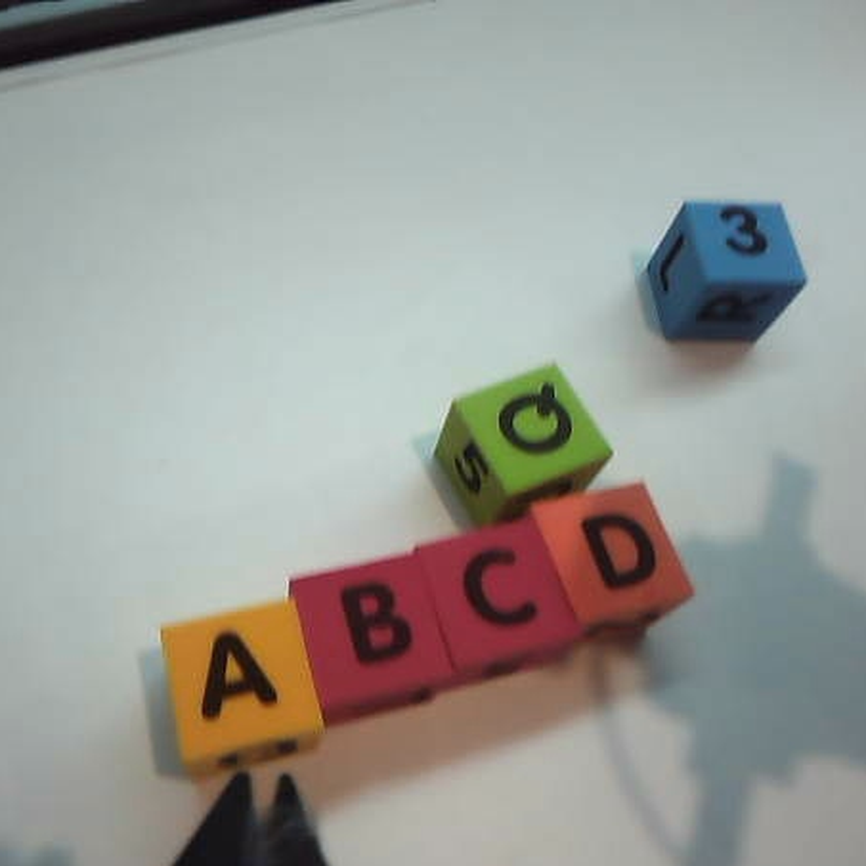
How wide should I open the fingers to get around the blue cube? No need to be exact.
About 75 mm.
